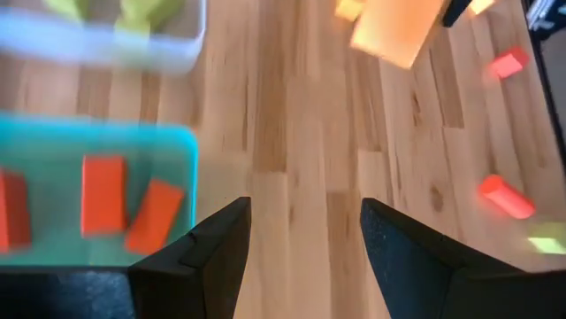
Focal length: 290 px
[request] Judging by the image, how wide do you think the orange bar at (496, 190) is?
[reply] 1.1 inches
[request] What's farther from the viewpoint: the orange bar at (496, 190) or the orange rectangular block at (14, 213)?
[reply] the orange bar
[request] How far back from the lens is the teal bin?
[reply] 9.7 inches
